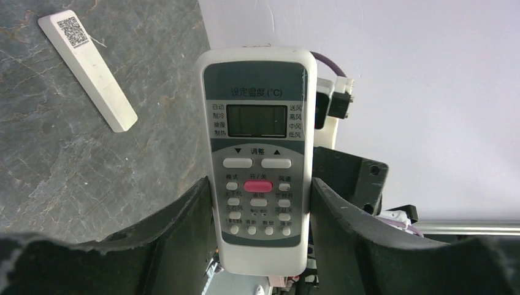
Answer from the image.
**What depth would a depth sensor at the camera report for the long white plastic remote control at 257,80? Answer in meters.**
~0.110 meters.

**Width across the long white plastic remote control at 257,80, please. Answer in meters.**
~0.047 meters.

